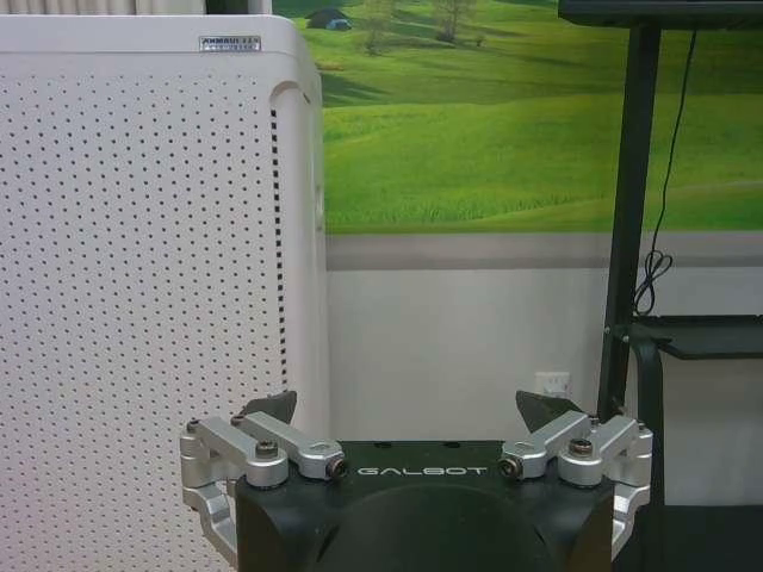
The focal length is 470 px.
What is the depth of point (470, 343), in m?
1.15
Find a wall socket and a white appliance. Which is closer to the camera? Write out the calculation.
Wall socket: pixel (552, 384), depth ~ 115.5 cm
White appliance: pixel (162, 280), depth ~ 58.8 cm
Depths: 58.8 < 115.5
Closer: white appliance
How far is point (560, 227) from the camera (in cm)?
108.9
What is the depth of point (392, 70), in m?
1.03
